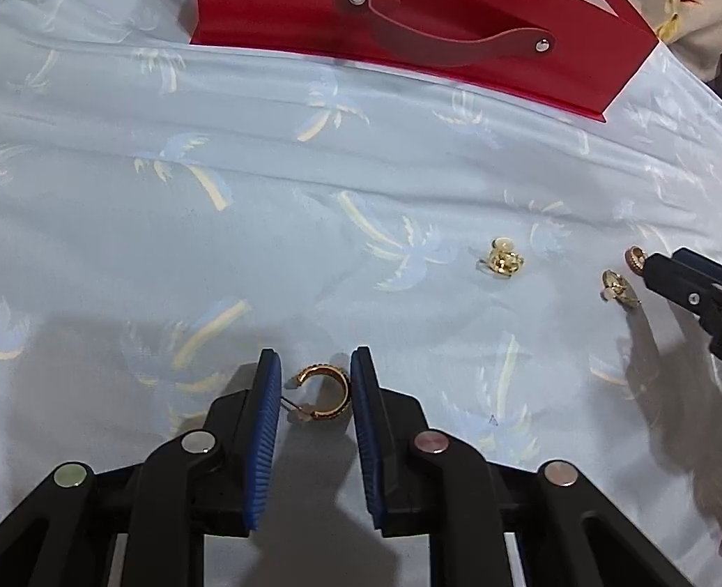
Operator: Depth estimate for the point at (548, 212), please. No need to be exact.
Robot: 21 centimetres
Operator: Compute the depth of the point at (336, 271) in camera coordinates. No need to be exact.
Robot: 16 centimetres
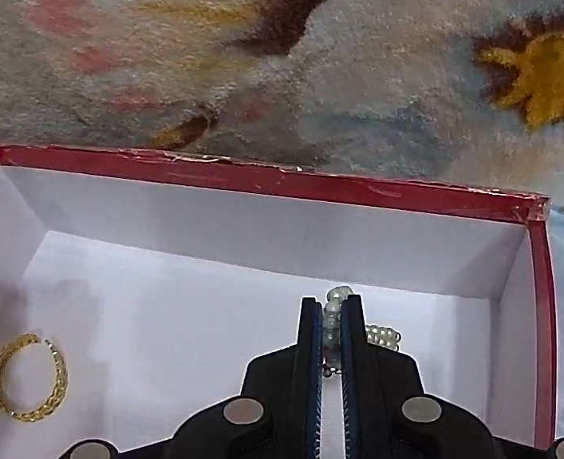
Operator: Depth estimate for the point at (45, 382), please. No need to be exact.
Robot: 27 centimetres
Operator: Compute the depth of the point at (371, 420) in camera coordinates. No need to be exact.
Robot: 8 centimetres
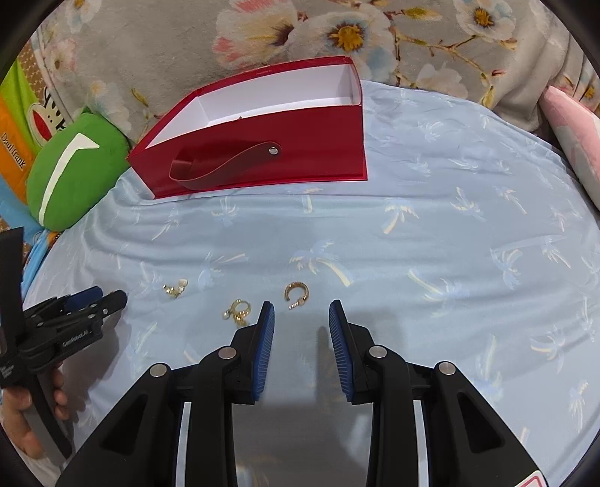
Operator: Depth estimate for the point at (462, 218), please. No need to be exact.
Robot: 19 centimetres
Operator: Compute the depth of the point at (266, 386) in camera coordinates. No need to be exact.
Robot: 13 centimetres
